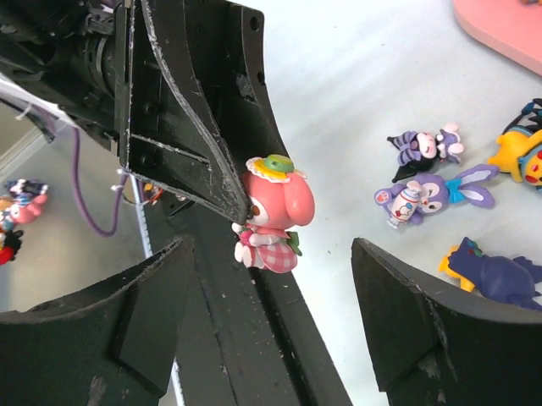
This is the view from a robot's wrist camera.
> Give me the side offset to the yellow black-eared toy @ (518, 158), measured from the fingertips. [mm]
right 188 mm
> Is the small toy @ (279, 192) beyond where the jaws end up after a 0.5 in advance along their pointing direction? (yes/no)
yes
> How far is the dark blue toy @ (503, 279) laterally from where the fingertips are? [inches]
right 6.3 in
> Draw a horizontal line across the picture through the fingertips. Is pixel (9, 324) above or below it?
below
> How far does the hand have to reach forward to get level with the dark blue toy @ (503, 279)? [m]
0.022 m
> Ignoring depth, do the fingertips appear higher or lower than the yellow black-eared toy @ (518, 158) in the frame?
lower
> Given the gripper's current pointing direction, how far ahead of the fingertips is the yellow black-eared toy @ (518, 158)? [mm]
105 mm
